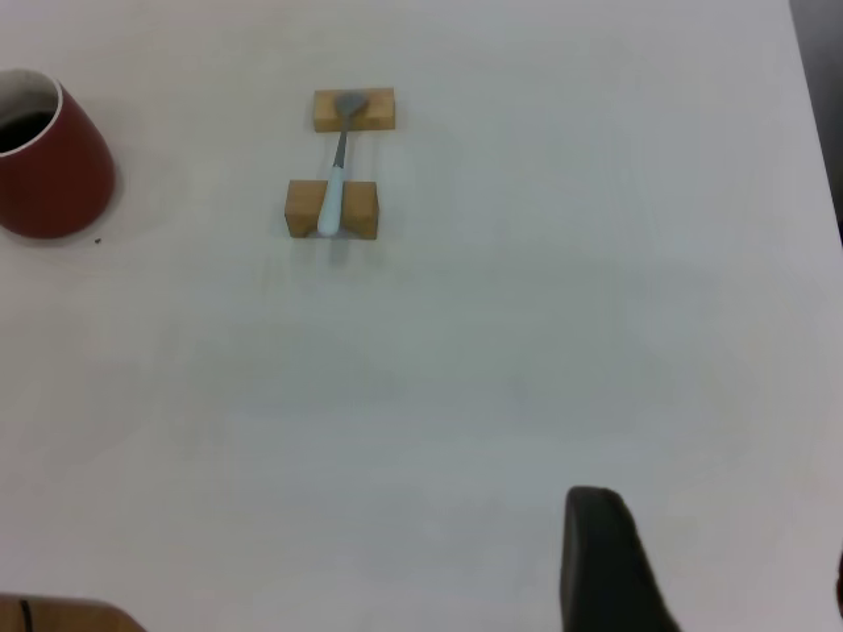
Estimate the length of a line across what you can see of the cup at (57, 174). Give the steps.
Real size: about 10.8 cm
Edges: (57, 82), (57, 237)
Size in the image = 237 - 82 = 155 px
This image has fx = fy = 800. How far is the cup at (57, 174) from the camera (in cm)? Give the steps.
Distance from the camera = focal length * real size / size in the image = 800 * 10.8 / 155 = 55.7 cm
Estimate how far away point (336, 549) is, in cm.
46.5
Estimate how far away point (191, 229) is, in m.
0.582
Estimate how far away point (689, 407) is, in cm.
50.3
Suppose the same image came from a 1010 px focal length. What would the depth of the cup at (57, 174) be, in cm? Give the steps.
Distance from the camera = focal length * real size / size in the image = 1010 * 10.8 / 155 = 70.4 cm
